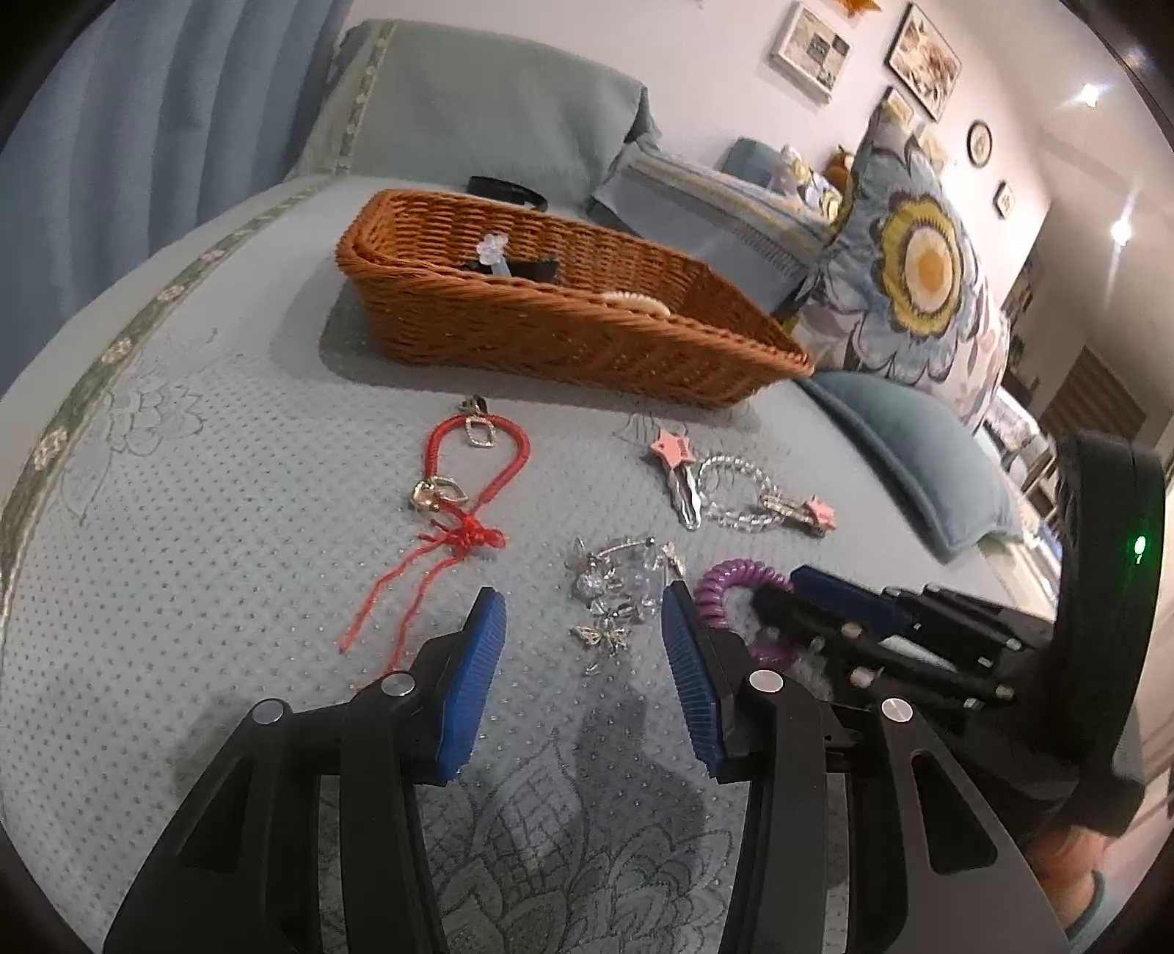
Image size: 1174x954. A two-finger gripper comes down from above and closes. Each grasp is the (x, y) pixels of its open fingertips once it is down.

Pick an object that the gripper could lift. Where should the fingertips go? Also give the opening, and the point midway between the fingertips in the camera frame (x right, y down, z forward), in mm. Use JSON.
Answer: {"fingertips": [[641, 471], [701, 470]], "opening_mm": 39, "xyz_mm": [43, -7, 221]}

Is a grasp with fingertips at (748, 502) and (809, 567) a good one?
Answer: No

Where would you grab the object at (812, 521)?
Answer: [[776, 491], [828, 551]]

